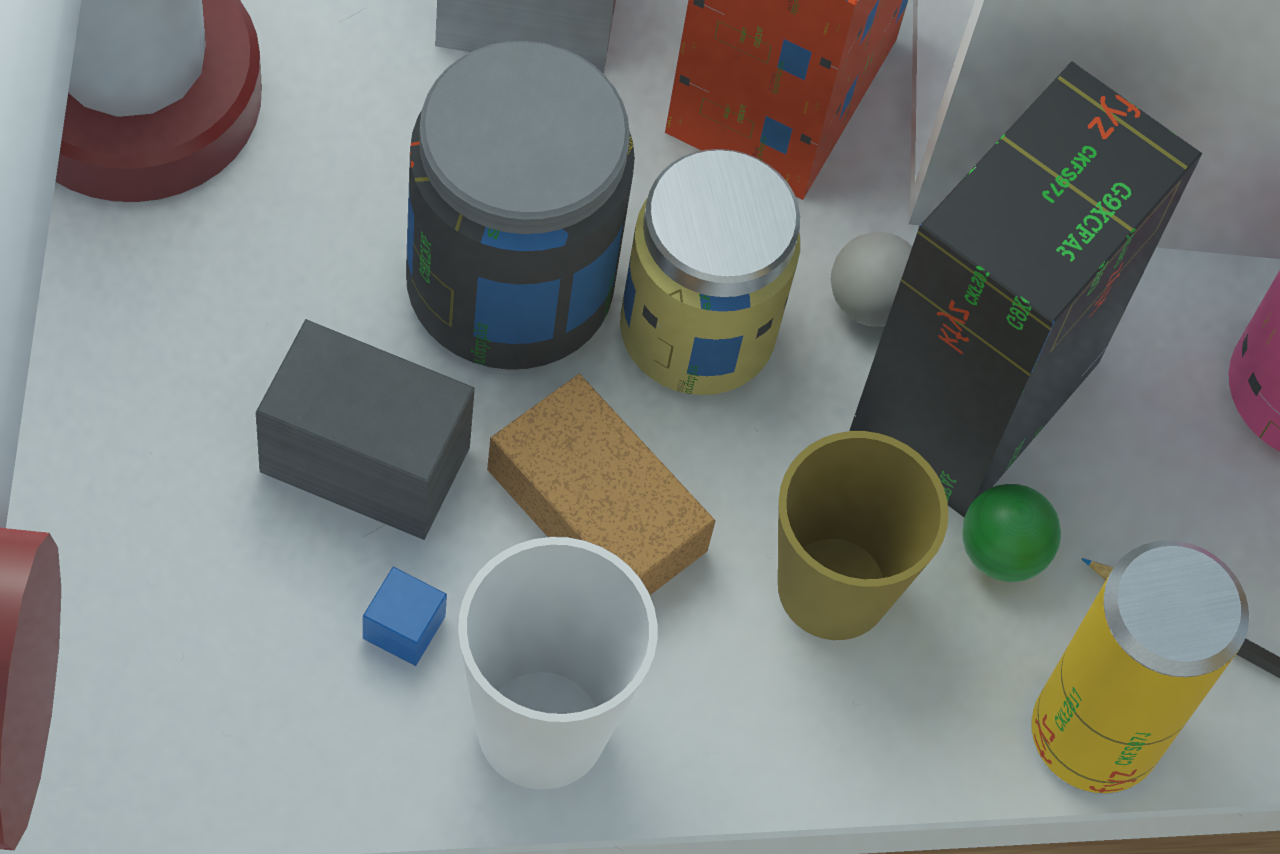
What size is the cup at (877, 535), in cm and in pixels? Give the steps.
True size ≈ 6.4 cm
Opposite edges: (778, 535), (944, 535)
Apparent size = 944 - 778 = 166 px
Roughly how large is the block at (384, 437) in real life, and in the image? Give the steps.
True size ≈ 8.5 cm
Opposite edges: (268, 389), (459, 468)
Apparent size = √((459 - 268)² + (468 - 389)²) = 207 px
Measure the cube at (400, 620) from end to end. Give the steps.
True size ≈ 3.2 cm
Opposite edges: (385, 650), (422, 581)
Apparent size = √((422 - 385)² + (650 - 581)²) = 78 px
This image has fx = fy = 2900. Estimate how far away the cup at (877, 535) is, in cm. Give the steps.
Distance = focal length × true size / apparent size = 2900 × 6.4 / 166 = 111.8 cm
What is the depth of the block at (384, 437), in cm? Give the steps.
Distance = focal length × true size / apparent size = 2900 × 8.5 / 207 = 119.1 cm
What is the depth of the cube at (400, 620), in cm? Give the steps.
Distance = focal length × true size / apparent size = 2900 × 3.2 / 78 = 119.0 cm
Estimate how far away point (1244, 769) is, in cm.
115.8
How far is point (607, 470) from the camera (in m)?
1.157
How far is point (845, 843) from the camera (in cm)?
114.4
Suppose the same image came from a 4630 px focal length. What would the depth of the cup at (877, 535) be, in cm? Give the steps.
Distance = focal length × true size / apparent size = 4630 × 6.4 / 166 = 178.5 cm
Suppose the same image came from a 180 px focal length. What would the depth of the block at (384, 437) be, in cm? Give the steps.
Distance = focal length × true size / apparent size = 180 × 8.5 / 207 = 7.4 cm
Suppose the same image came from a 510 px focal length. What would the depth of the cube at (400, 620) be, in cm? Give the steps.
Distance = focal length × true size / apparent size = 510 × 3.2 / 78 = 20.9 cm
